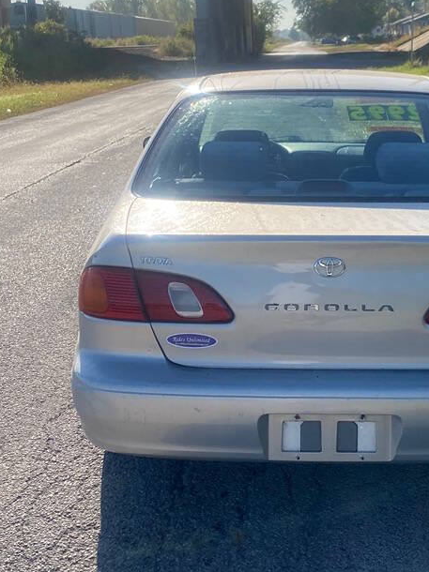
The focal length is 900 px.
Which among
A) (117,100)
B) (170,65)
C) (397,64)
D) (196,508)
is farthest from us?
(170,65)

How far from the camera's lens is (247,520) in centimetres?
331

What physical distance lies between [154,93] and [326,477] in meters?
26.0

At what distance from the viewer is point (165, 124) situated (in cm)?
389

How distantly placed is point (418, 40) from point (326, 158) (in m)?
48.3

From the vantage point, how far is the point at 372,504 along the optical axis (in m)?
3.42

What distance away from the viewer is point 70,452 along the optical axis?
388 centimetres

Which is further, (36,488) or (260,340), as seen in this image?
(36,488)

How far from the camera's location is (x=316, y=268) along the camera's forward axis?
2792 millimetres

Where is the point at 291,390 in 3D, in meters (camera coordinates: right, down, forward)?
(0.24, 0.33, 2.81)

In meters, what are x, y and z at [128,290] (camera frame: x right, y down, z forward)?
(-0.28, 0.01, 2.96)

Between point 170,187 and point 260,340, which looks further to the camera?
point 170,187

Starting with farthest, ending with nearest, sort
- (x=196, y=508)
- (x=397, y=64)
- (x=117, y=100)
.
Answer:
1. (x=397, y=64)
2. (x=117, y=100)
3. (x=196, y=508)

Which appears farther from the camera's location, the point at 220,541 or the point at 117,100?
the point at 117,100

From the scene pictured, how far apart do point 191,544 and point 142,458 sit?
64 centimetres

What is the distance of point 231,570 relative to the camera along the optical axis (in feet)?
9.89

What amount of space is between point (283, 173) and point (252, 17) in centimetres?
5500

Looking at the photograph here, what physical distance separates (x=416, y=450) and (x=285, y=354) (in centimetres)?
52

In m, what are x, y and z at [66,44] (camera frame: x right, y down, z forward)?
(-6.84, -11.24, 42.41)

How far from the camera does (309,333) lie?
2831 millimetres

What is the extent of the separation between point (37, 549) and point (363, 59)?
42.9 m

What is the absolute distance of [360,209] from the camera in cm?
306

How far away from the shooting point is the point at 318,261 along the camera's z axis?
2.79 meters
